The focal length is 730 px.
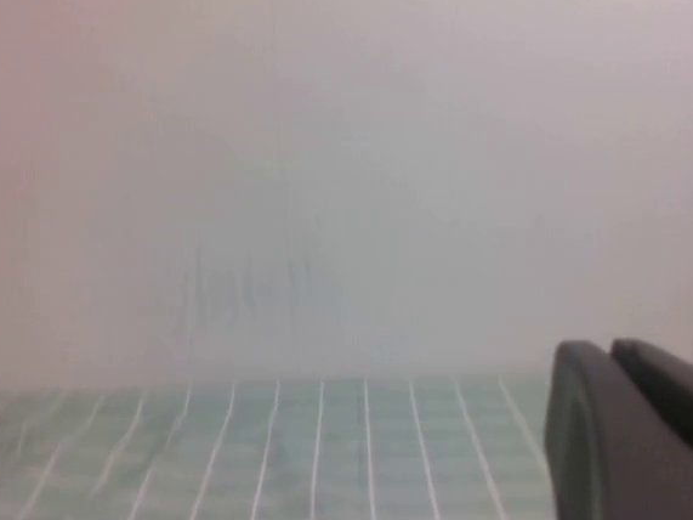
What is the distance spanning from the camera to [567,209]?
0.766 meters

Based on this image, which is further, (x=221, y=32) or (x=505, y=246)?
(x=505, y=246)

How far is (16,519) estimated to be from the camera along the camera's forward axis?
1.877ft

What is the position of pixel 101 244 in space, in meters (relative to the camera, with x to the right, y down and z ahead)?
(-0.264, -0.016, 0.784)

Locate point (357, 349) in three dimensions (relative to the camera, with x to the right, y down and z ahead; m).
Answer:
(0.012, 0.098, 0.807)

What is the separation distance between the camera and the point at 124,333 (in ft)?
2.651

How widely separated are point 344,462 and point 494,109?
1.221ft

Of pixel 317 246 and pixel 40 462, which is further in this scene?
pixel 317 246

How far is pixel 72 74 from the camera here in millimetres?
739

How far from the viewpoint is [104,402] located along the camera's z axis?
788mm

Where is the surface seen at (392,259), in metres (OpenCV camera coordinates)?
(0.049, -0.001, 0.781)

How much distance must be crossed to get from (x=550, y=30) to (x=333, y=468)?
1.505 feet

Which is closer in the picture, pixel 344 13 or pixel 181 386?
pixel 344 13

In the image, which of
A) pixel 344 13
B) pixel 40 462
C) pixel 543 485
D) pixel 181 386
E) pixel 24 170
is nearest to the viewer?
pixel 543 485

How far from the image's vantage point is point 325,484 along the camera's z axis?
23.76 inches

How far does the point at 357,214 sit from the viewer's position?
769mm

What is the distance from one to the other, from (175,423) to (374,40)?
0.427 meters

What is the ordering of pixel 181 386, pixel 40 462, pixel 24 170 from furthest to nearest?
pixel 181 386 → pixel 24 170 → pixel 40 462

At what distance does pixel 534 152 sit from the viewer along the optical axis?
751 millimetres

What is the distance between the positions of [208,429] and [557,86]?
480mm

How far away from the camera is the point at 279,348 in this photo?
808 millimetres

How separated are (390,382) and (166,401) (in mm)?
242

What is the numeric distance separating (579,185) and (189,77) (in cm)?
41.0
